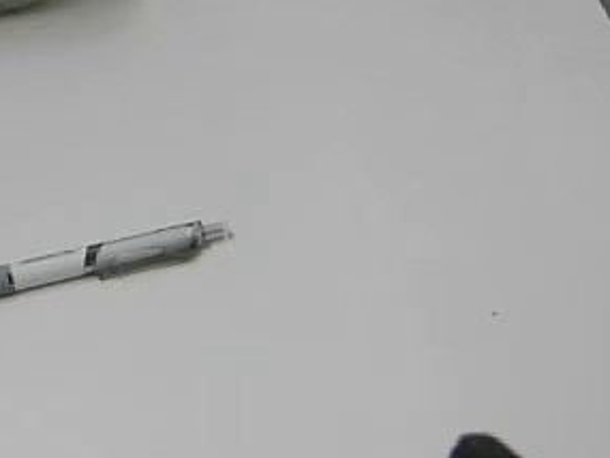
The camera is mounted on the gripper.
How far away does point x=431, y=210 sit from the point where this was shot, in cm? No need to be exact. 46 centimeters.
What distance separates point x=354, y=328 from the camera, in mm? 416 millimeters.
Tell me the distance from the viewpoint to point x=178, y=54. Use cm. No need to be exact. 52 centimeters.
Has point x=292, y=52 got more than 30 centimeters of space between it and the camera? Yep.
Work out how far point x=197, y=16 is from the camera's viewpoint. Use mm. 539 millimeters.
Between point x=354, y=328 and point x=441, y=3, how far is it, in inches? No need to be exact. 8 inches.
